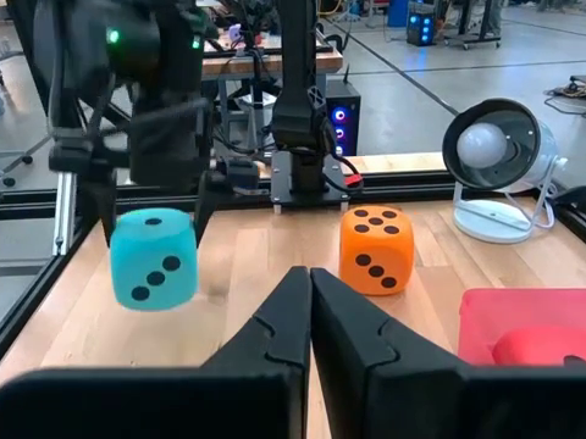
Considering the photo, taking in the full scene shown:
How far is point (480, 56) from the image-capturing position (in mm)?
5096

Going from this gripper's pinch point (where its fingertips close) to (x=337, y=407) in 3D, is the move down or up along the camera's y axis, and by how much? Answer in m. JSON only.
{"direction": "down", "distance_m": 0.020}

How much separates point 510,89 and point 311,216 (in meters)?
4.08

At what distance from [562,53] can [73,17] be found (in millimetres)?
6073

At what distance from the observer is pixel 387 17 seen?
6285mm

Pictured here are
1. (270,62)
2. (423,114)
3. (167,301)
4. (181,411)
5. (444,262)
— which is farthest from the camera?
(423,114)

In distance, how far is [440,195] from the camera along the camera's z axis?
0.66 m

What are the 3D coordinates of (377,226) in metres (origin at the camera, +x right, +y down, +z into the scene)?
(0.096, 0.008, 0.456)

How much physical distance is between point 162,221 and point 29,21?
0.35 m

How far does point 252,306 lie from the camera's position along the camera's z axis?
1.526 feet

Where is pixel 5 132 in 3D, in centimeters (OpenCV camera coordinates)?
(-253.2, -76.8, 334.0)

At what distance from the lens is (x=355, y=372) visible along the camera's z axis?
67 millimetres

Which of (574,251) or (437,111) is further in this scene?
(437,111)

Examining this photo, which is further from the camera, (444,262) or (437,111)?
(437,111)

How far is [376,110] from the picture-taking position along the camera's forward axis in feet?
11.73

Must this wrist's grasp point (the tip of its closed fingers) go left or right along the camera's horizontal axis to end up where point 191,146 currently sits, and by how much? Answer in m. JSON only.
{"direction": "left", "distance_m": 0.087}

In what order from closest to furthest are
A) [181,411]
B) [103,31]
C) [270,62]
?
[181,411] → [103,31] → [270,62]

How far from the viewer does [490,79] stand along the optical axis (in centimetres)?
424.7

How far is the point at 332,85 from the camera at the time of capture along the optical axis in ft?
8.78

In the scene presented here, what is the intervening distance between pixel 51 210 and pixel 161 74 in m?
0.48

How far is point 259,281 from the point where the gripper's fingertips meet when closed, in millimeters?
401

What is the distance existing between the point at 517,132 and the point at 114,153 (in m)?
0.45

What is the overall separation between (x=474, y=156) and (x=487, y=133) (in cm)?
3.1

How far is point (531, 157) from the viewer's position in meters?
0.47

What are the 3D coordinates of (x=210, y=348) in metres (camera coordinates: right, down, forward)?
(-0.087, 0.135, 0.413)

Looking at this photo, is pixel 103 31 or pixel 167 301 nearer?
pixel 103 31

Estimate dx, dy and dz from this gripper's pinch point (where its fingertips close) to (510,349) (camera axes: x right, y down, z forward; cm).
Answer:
(16.2, 8.3, 20.2)
